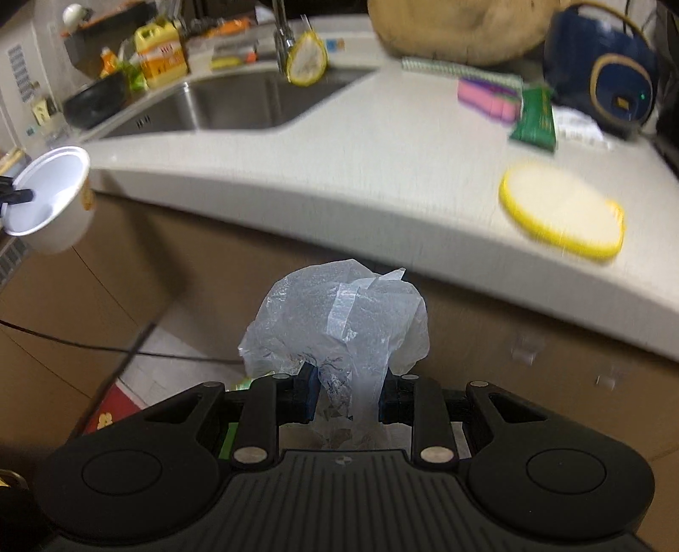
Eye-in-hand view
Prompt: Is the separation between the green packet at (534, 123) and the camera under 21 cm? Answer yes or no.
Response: No.

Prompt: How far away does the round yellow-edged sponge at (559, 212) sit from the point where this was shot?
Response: 18.8 cm.

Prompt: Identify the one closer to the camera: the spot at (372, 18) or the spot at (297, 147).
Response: The spot at (297, 147).

